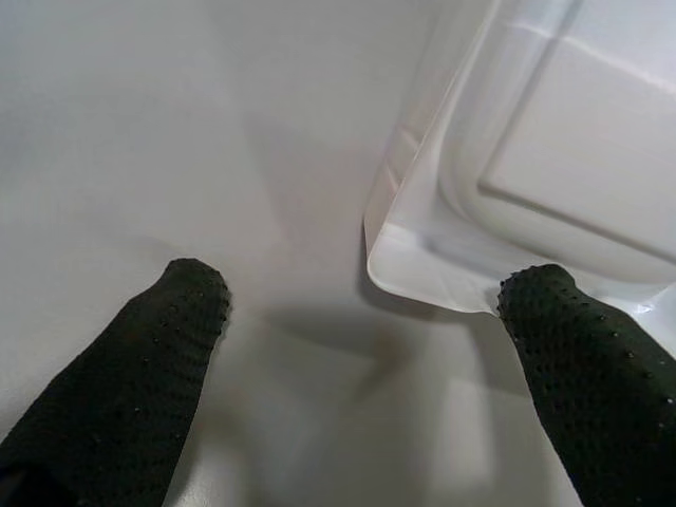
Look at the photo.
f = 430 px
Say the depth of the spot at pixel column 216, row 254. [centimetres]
10.3 centimeters
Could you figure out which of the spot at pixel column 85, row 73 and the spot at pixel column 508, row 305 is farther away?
the spot at pixel column 85, row 73
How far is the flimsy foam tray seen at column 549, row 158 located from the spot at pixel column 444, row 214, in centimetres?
2.5 centimeters
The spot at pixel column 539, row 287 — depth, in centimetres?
8.2 centimeters
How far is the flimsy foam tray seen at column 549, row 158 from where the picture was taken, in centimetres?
7.8 centimeters
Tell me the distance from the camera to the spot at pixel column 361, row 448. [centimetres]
9.2 centimeters
